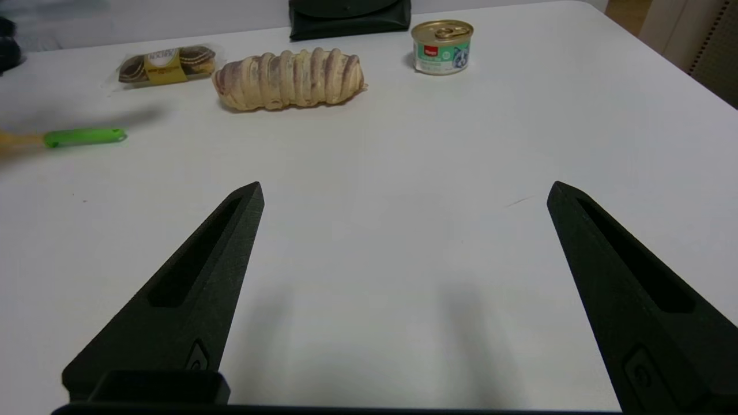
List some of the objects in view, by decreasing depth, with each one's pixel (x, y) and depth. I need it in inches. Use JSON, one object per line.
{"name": "packaged cookie pack", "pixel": [186, 63], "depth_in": 17.3}
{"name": "small tin can", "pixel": [441, 47], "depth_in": 15.1}
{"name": "beige ridged bread roll", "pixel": [270, 81], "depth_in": 14.0}

